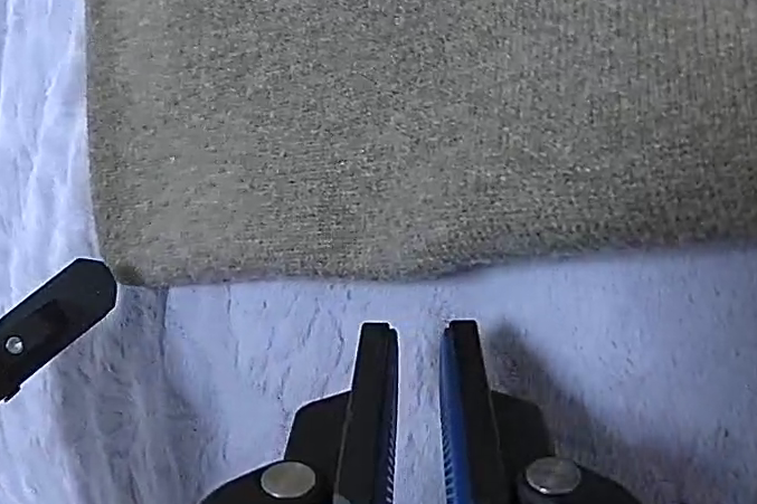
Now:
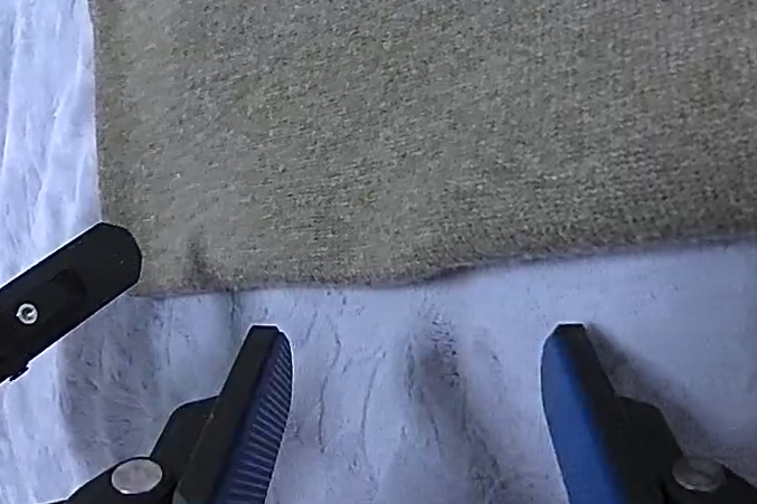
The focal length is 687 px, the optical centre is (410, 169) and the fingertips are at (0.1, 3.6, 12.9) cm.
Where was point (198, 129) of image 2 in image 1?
[194, 110]
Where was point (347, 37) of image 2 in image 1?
[355, 12]
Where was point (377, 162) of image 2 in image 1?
[387, 148]
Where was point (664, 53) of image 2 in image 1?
[713, 34]
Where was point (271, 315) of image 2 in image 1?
[269, 309]
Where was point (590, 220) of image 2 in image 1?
[627, 218]
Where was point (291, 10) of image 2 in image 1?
out of view
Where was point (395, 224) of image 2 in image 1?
[406, 216]
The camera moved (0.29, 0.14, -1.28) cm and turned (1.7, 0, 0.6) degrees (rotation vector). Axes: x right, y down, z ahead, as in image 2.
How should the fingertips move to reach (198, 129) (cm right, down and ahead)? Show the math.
In image 1: (194, 110)
Lens distortion: small
Corrected for the turn = (194, 110) rotated by (-1.7, 0, -0.6) degrees = (194, 133)
Disparity in x = 194 - 198 = -4 px, too small to triangulate
Depth by eye: about 19.6 cm
Right of the camera: about -6.3 cm
Down from the camera: about -1.2 cm
Offset = (right, down, depth) - fingertips = (-6.3, -1.2, 19.6) - (0.1, 3.6, 12.9) = (-6.4, -4.8, 6.7) cm
Would the fingertips close on that exact spot? no
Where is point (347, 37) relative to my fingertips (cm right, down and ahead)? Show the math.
In image 1: (355, 12)
Lens distortion: small
Corrected for the turn = (355, 12) rotated by (-1.7, 0, -0.6) degrees = (354, 34)
Disparity in x = 354 - 347 = 7 px, too small to triangulate
Depth by eye: about 15.8 cm
Right of the camera = (x - centre x) * depth / focal length = (347 - 410) * 15.8 / 687 = -1.4 cm
Down from the camera = (y - centre y) * depth / focal length = (37 - 169) * 15.8 / 687 = -3.0 cm
Offset = (right, down, depth) - fingertips = (-1.4, -3.0, 15.8) - (0.1, 3.6, 12.9) = (-1.5, -6.6, 2.9) cm
Would the fingertips close on that exact spot? no
